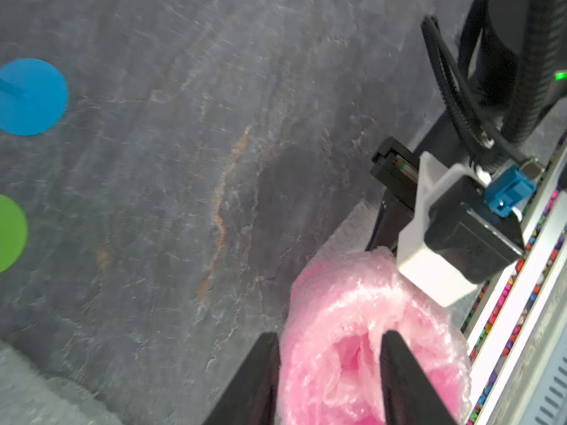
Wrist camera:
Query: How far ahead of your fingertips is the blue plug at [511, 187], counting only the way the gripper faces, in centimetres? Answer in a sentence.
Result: The forward offset of the blue plug at [511, 187] from the gripper's fingertips along the tool axis is 4.3 centimetres.
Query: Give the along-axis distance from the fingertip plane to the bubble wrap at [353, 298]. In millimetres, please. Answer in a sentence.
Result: For the fingertips to be even with the bubble wrap at [353, 298], the arm must advance 30 millimetres.
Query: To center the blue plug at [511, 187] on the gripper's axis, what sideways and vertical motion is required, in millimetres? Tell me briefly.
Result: Move 77 millimetres to the right and 34 millimetres up.
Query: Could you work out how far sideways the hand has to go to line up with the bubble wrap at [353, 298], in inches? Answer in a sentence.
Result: Measured sideways from the fingers, the position of the bubble wrap at [353, 298] is 0.5 inches to the right.
